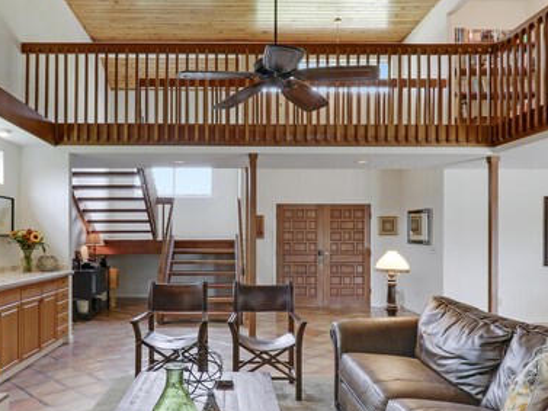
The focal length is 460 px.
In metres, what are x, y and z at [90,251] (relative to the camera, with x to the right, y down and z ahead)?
(-3.15, 0.80, 7.56)

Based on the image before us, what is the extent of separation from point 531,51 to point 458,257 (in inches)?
114

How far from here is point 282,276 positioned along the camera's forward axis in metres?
8.31

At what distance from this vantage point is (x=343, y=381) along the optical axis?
3124mm

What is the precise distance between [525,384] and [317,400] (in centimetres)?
200

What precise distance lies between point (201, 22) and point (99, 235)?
385 centimetres

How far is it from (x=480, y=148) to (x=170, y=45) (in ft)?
12.6

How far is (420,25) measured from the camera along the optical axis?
7829 millimetres

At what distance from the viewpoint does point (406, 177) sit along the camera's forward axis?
26.9 ft

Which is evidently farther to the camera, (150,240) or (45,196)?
(150,240)

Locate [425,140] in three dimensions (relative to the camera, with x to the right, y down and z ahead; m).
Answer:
(1.74, -0.75, 5.66)

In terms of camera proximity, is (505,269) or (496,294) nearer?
(496,294)

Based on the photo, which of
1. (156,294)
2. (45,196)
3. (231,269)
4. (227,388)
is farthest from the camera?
(231,269)

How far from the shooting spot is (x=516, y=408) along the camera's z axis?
1.87 metres

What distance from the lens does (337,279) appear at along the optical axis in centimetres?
841

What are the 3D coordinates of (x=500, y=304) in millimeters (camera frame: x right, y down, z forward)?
(3233, 1442, 6956)

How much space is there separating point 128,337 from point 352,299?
14.3 feet

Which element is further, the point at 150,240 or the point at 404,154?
the point at 150,240

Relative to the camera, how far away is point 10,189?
197 inches

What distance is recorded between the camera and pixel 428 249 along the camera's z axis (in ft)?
23.9

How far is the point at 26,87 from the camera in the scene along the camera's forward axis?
507 centimetres

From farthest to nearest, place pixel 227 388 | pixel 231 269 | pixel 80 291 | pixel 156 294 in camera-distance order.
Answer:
pixel 231 269 → pixel 80 291 → pixel 156 294 → pixel 227 388

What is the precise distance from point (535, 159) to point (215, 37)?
519 centimetres
